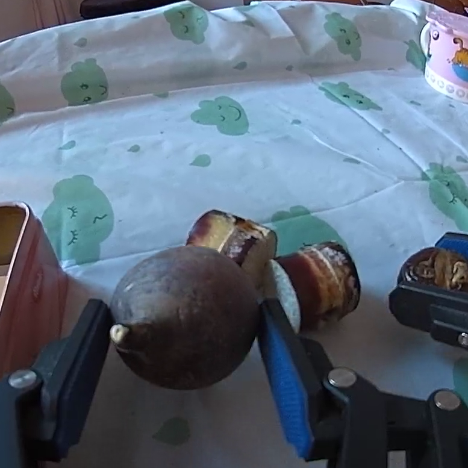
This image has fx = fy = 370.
the round brown fruit at pixel (185, 309) physical width: 4 centimetres.
the round brown fruit at pixel (185, 309) camera distance: 10 centimetres.
